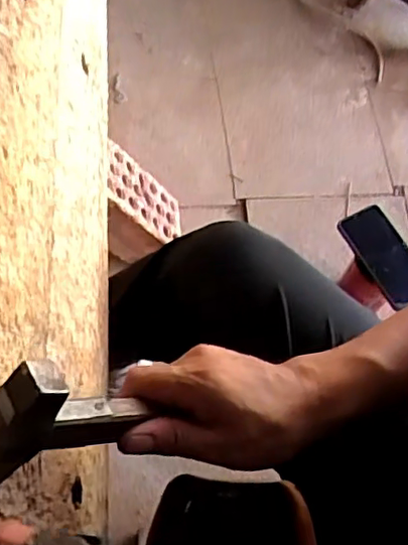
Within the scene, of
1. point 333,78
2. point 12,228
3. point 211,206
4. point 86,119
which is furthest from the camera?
point 333,78

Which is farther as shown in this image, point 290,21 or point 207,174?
point 290,21

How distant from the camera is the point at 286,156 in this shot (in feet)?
3.83

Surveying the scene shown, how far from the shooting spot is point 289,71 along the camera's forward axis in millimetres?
1253

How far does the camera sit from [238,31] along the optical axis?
1.28m

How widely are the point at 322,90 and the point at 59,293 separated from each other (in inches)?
36.93

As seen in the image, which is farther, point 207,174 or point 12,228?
point 207,174

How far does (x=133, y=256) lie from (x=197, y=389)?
639 mm

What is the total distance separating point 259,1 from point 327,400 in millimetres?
1146

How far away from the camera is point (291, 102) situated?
122.4 cm

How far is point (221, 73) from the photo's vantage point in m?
1.24

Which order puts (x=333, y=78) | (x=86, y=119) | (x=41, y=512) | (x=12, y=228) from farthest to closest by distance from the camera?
(x=333, y=78) → (x=86, y=119) → (x=12, y=228) → (x=41, y=512)

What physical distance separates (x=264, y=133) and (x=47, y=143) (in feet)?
2.51

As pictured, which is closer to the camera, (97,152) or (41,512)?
(41,512)

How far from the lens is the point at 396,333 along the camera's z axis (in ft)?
1.42

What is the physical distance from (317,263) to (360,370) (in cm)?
67.7

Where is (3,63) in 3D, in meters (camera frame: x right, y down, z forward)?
(-0.142, -0.147, 0.456)

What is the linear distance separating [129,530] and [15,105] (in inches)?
24.42

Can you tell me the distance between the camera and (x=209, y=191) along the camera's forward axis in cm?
112.1

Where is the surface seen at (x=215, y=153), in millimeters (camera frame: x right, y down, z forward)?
(21, -218, 1161)

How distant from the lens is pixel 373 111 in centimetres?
121.1

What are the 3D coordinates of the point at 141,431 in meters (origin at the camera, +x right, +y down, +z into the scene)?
(-0.036, 0.091, 0.348)

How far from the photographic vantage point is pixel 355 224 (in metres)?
0.93
